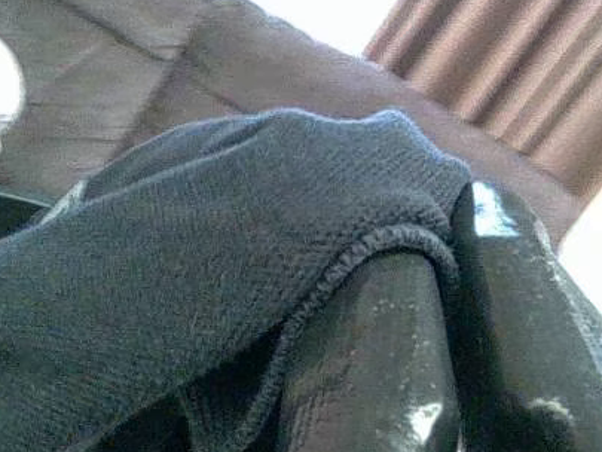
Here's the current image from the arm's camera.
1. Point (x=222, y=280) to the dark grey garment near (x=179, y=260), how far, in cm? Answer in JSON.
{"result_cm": 0.7}
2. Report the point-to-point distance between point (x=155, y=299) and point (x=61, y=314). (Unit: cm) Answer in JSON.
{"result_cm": 1.5}
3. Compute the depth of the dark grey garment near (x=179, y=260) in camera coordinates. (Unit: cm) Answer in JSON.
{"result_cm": 7.6}
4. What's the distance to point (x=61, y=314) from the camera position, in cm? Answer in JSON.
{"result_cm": 8.1}
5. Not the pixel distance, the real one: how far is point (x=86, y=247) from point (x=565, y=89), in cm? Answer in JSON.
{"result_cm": 119.1}
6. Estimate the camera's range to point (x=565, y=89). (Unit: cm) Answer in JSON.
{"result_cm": 111.4}
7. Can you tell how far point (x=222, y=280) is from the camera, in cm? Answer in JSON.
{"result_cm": 7.3}
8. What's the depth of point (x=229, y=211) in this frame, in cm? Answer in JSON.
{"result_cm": 7.7}
